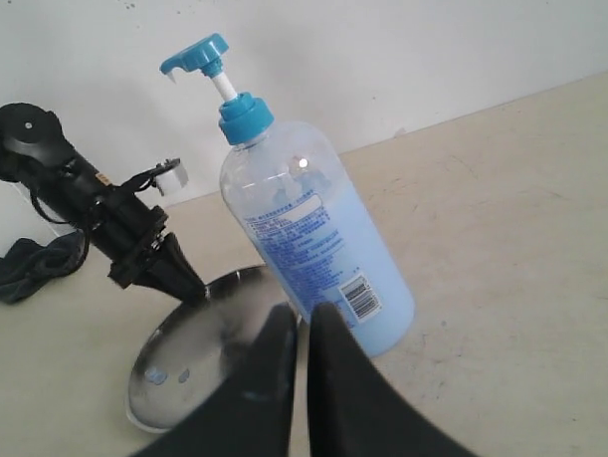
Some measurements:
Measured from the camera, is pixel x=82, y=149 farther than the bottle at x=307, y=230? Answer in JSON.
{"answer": true}
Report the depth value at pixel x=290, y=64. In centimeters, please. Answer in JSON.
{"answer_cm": 67.6}
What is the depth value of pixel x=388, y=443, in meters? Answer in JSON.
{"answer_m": 0.066}
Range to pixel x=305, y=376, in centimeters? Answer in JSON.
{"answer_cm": 11.2}
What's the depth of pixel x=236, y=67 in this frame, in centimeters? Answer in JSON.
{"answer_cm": 70.7}
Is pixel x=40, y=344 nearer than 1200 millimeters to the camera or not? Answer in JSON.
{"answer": true}
